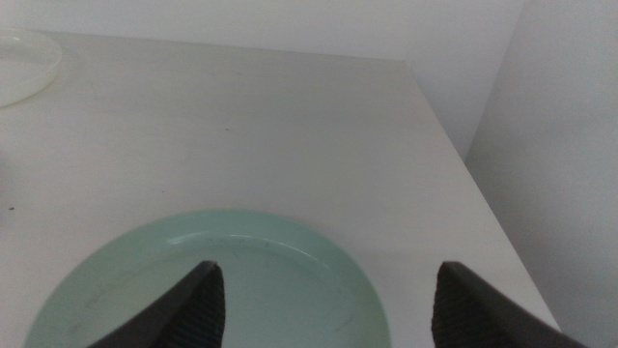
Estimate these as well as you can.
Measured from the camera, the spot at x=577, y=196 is 18.4in away.
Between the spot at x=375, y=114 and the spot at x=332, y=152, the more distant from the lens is the spot at x=375, y=114.
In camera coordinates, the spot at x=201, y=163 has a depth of 15.0in.
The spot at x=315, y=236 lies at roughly 11.7in from the camera.
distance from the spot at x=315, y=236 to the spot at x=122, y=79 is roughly 12.7in
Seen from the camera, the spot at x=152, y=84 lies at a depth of 19.3in.
